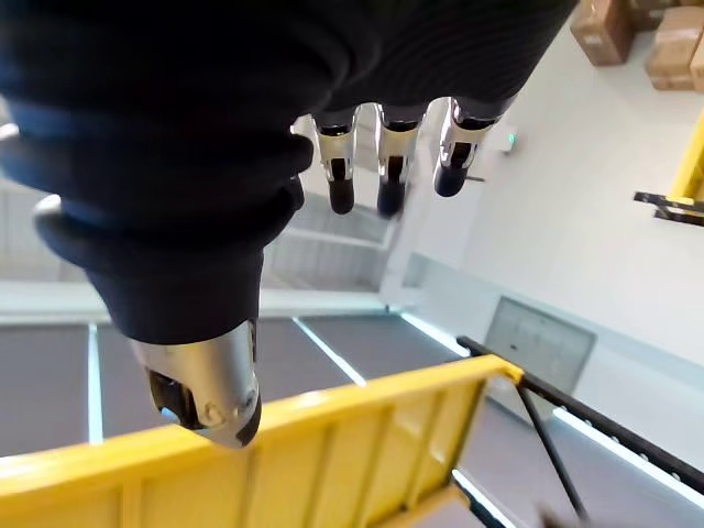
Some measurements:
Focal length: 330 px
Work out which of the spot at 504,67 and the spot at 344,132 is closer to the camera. The spot at 504,67
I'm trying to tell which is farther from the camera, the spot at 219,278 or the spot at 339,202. The spot at 339,202
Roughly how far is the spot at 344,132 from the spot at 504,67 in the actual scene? 9.2cm
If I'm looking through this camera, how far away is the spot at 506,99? 9.6cm
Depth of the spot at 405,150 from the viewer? 16.4cm
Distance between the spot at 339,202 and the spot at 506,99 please 13.1cm
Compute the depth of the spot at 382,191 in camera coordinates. 20.8cm
